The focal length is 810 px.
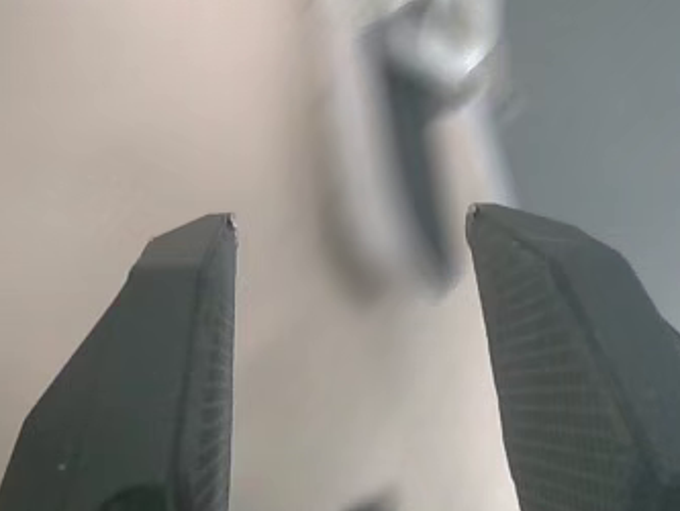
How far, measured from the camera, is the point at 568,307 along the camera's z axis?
7.4 cm

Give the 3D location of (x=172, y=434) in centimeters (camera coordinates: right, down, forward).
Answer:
(-1.3, 1.4, 6.3)

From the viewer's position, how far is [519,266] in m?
0.085

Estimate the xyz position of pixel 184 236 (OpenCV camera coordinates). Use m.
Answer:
(-0.017, -0.002, 0.088)

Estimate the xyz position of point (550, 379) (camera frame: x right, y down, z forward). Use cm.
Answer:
(1.9, 1.1, 7.6)

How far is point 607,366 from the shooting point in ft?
0.222

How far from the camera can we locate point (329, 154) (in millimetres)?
319

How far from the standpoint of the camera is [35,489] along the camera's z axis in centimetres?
6.1

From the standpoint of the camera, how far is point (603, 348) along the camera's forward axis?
69 millimetres

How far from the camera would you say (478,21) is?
37.8cm

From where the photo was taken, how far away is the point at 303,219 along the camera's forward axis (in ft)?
0.949

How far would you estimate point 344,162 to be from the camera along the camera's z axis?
31.3 centimetres

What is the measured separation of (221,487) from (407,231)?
0.243 metres
